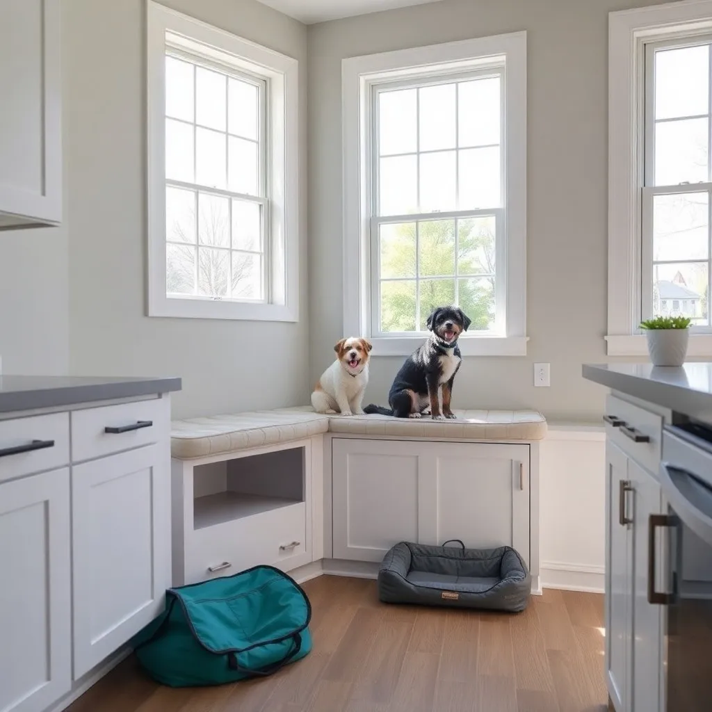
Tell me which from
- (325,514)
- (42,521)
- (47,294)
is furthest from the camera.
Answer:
(325,514)

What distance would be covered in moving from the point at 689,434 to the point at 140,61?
2.70m

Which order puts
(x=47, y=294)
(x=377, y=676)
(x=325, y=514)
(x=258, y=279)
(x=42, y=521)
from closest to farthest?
(x=42, y=521) → (x=377, y=676) → (x=47, y=294) → (x=325, y=514) → (x=258, y=279)

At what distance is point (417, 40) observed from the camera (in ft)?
11.0

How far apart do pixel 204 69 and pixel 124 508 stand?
2316 millimetres

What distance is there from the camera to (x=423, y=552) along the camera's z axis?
2.73 meters

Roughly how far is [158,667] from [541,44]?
319 centimetres

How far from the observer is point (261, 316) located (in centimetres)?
333

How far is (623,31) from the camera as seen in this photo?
3012mm

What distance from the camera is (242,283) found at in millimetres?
3359

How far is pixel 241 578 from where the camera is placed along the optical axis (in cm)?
229

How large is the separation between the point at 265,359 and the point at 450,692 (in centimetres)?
193

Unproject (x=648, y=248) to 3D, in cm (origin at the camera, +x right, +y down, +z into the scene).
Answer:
(142, -52, 306)

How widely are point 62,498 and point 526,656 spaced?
5.18ft

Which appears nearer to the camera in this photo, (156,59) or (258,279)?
(156,59)

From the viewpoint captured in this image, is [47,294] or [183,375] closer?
[47,294]

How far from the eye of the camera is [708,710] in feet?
2.82

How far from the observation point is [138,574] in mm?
1876

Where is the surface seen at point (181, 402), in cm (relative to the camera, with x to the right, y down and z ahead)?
(-82, 22, 296)

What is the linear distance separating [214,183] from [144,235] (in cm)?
59

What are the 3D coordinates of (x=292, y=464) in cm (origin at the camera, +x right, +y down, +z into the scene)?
(-30, 51, 295)

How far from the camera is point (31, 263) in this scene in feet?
7.61
